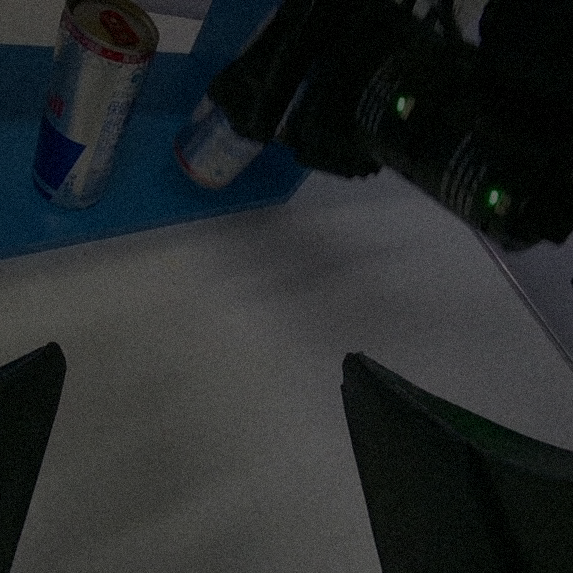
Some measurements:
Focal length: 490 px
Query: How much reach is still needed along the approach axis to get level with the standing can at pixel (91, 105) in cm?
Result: ~18.1 cm
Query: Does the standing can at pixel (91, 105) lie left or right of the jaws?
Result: left
